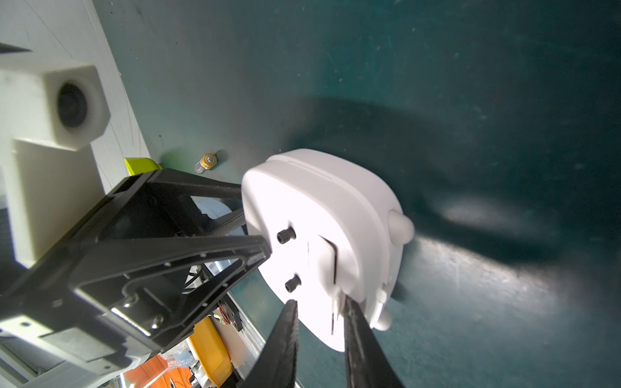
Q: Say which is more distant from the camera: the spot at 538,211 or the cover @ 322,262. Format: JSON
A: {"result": "cover @ 322,262"}
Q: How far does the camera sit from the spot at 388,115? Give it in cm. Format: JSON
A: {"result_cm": 9.5}
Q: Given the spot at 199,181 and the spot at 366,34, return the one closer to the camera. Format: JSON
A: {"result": "spot at 366,34"}
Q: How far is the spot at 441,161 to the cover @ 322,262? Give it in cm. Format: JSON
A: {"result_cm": 6.4}
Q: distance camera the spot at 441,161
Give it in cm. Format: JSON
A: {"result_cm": 8.6}
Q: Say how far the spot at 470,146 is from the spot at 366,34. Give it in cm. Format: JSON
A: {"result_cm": 5.9}
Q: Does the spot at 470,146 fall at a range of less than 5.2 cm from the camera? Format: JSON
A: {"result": false}
